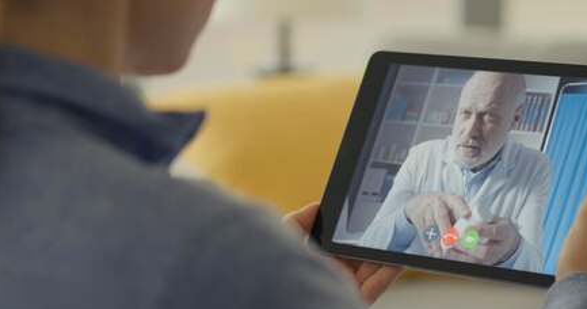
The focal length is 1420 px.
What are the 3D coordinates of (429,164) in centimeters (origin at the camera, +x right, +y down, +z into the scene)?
(13, 1, 138)

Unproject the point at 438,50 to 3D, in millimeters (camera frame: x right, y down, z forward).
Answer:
(309, -221, 3017)

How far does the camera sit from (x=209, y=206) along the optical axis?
27.7 inches

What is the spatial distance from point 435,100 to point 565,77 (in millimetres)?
134

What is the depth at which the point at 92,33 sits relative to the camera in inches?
30.9

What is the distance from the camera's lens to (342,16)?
3867 mm

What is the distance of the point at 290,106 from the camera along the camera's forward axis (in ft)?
9.49

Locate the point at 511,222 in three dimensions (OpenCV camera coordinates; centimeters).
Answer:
(20, 6, 133)

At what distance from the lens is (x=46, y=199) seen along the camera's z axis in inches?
27.5

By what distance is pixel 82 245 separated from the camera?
2.25 ft

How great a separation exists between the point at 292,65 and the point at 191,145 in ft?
4.53

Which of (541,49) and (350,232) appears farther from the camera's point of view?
(541,49)

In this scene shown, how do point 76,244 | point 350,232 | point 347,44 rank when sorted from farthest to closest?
point 347,44
point 350,232
point 76,244

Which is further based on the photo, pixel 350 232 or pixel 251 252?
pixel 350 232

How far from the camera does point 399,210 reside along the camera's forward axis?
1.38 metres

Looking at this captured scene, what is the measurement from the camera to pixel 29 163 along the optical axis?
712 mm

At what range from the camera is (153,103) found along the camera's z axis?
318cm

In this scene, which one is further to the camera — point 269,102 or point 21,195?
point 269,102

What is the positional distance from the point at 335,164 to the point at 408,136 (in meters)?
0.08

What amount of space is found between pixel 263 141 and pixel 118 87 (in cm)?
204

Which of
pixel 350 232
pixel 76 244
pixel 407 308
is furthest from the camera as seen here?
pixel 407 308

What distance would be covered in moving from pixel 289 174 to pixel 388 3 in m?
1.82

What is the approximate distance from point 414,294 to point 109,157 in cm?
208
